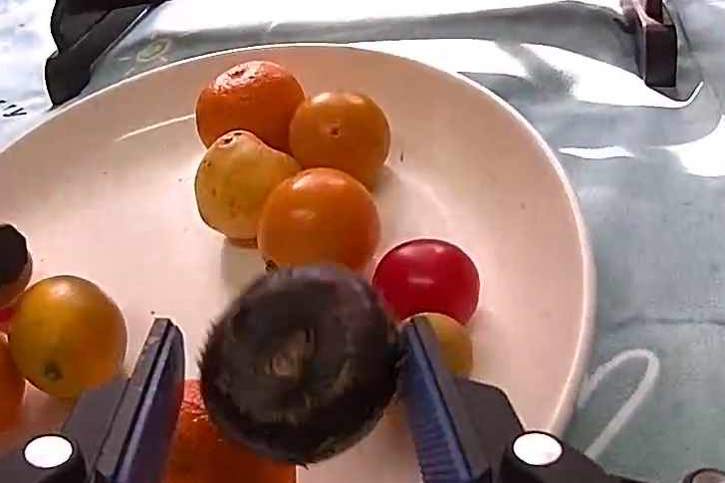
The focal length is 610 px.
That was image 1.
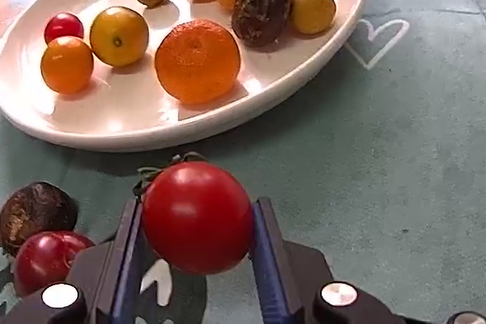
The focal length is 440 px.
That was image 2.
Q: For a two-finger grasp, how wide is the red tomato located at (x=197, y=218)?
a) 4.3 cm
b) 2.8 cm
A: b)
